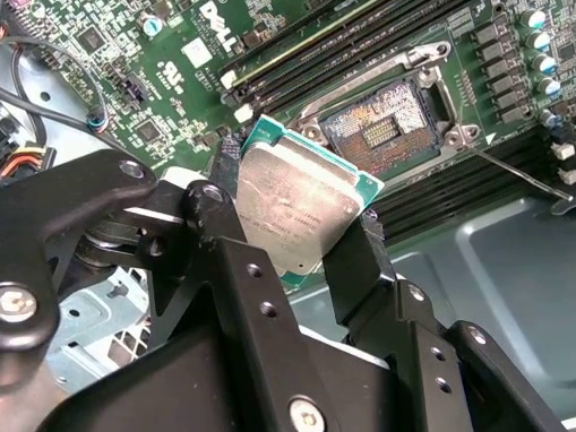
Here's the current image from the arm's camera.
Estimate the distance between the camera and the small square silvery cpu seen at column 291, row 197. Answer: Roughly 145 mm.
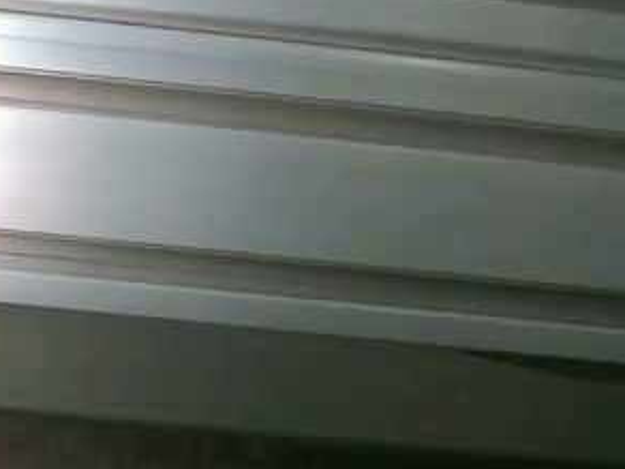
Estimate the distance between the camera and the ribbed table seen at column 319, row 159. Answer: Roughly 222 mm.
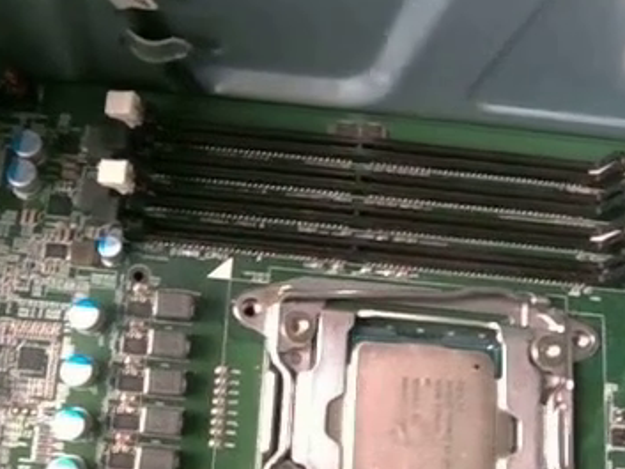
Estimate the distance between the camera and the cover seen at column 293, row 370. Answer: Roughly 188 mm.
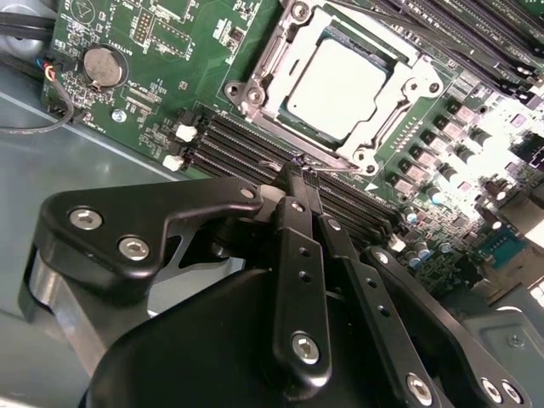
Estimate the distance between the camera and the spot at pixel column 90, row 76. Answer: Roughly 181 mm.
